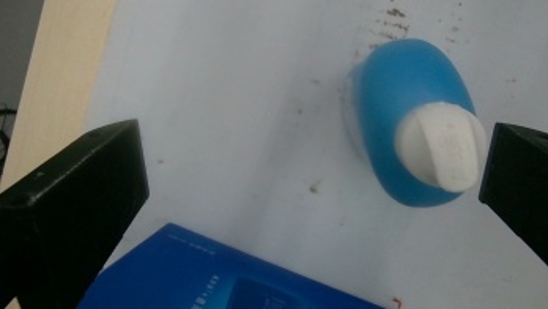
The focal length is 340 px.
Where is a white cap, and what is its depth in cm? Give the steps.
Position in the image: (440, 137)
Edge pixels: (427, 183), (454, 106)
Size in pixels = √((454 − 427)² + (183 − 106)²) = 82 px
Physical size ≈ 3.2 cm
Depth = focal length × physical size ÷ size in pixels = 340 × 3.2 ÷ 82 = 13.3 cm
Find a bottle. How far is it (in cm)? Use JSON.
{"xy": [416, 131], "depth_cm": 13.3}
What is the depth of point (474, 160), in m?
0.124
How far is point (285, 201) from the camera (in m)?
0.333
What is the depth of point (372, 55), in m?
0.176
